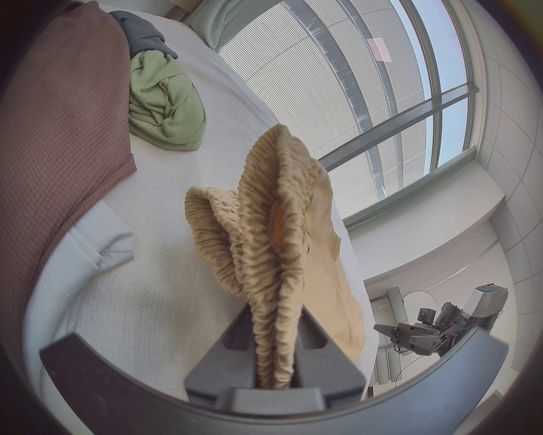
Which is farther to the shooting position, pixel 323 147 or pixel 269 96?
pixel 323 147

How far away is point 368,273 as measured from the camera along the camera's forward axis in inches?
62.92

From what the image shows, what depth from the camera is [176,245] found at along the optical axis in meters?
0.091

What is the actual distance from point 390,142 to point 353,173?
0.522 meters

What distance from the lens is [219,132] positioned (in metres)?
0.195

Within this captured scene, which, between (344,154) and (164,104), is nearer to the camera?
(164,104)

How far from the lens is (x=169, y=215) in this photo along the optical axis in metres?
0.095

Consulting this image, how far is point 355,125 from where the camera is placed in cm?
110.4

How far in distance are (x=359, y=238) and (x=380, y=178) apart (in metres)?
0.842

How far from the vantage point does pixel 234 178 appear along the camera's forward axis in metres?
0.179

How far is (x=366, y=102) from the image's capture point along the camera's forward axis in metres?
0.918

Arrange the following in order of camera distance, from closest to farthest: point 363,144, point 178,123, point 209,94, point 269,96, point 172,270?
1. point 172,270
2. point 178,123
3. point 209,94
4. point 269,96
5. point 363,144

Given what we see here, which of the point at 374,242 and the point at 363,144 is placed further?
the point at 374,242

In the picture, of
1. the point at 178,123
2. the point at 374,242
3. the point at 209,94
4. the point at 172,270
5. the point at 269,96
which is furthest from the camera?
the point at 374,242

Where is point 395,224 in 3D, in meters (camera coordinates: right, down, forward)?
(1.636, 0.092, 1.568)

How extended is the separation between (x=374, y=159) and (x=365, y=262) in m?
1.272

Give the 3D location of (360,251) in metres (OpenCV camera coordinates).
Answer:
(1.211, 0.455, 1.768)

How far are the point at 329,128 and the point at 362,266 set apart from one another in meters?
1.681

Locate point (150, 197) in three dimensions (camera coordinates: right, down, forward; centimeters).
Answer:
(-8.8, -1.5, 8.7)

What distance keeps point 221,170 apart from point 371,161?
1701 mm

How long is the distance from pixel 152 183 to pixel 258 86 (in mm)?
1122

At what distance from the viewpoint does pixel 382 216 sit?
1.711m

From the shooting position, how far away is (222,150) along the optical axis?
0.598 ft
